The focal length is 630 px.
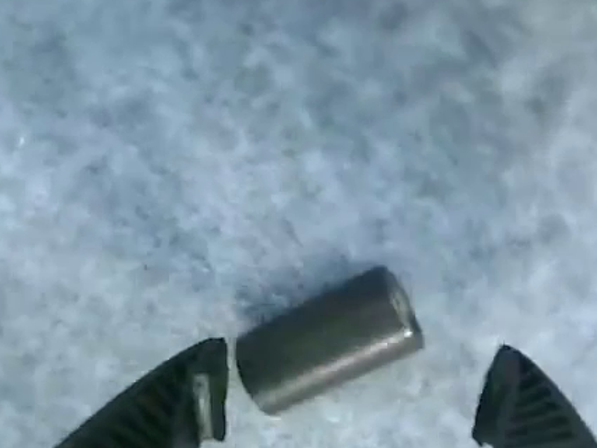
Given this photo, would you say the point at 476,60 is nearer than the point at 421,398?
Yes

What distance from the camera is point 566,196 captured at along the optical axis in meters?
0.120

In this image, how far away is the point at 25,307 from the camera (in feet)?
0.443

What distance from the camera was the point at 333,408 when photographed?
5.61 inches

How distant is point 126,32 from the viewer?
11.2cm

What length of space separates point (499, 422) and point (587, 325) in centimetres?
4.4

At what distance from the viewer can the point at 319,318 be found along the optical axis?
125mm

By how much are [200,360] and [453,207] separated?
0.056 m

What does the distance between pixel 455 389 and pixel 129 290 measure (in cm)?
7.4

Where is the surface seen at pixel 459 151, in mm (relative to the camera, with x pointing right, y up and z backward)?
(30, 13, -117)

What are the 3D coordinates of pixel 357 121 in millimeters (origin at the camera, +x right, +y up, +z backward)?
(11, 19, -116)

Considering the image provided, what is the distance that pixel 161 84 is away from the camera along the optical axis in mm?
115

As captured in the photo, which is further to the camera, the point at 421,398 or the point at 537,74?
the point at 421,398

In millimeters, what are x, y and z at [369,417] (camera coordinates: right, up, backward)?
(16, -45, -143)

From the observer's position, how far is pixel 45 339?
5.42 inches

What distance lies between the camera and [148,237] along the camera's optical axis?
0.127m

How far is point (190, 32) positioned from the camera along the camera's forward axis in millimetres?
112

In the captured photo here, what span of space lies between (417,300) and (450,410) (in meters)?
0.031

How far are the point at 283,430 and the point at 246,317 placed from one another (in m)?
0.032

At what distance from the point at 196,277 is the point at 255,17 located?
0.173 feet
